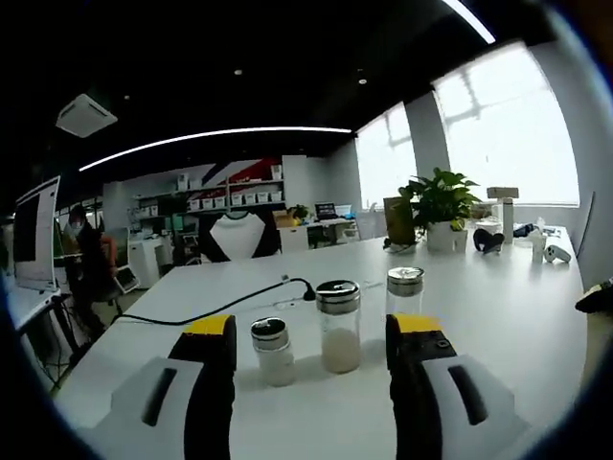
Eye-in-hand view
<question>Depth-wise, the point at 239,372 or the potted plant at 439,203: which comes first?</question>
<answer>the point at 239,372</answer>
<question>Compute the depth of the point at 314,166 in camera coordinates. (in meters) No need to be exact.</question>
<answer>5.21 meters</answer>
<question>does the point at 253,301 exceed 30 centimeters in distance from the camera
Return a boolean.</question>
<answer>true</answer>
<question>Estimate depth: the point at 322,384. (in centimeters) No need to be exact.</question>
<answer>20 centimeters</answer>
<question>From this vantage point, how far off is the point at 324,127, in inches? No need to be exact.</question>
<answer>143 inches</answer>
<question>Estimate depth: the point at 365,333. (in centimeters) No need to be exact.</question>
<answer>30 centimeters</answer>
